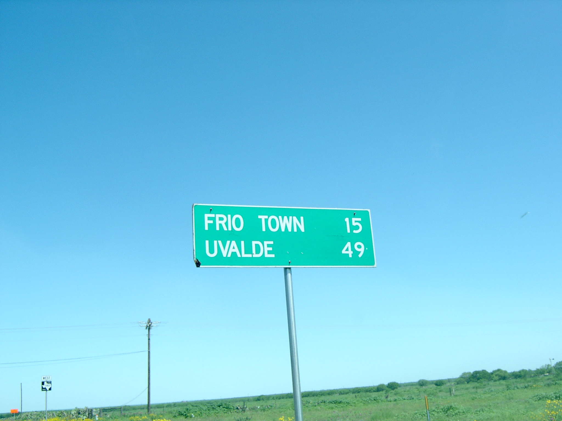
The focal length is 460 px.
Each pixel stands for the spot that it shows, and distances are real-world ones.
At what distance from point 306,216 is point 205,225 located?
3.57ft

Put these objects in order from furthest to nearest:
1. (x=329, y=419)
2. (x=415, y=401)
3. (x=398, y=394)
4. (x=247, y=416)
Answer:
(x=398, y=394), (x=415, y=401), (x=247, y=416), (x=329, y=419)

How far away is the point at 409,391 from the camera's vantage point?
254 feet

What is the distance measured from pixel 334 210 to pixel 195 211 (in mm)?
1485

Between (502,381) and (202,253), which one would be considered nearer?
(202,253)

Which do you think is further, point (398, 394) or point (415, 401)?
point (398, 394)

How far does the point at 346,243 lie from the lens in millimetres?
4844

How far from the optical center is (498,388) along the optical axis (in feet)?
188

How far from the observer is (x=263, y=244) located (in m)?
4.56

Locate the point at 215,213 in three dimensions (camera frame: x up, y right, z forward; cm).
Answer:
(-3, -64, 447)

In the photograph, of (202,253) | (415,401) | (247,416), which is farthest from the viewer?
(415,401)

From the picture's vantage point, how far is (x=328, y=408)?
49.4 meters

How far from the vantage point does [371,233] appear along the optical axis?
16.3 feet

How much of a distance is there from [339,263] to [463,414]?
2672cm

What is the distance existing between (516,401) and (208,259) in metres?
36.5

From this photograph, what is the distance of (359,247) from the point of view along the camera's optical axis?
4.86 meters

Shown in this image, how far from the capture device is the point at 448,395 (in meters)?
54.3

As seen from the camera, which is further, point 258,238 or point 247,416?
point 247,416

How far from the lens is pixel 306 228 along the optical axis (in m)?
4.78

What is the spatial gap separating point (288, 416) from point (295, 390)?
36.9 meters

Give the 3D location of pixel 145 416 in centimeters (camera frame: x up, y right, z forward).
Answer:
(-1684, -1107, 3750)

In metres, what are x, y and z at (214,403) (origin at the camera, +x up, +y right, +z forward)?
(-29.41, -10.18, 69.88)

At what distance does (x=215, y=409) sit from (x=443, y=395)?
27.6m
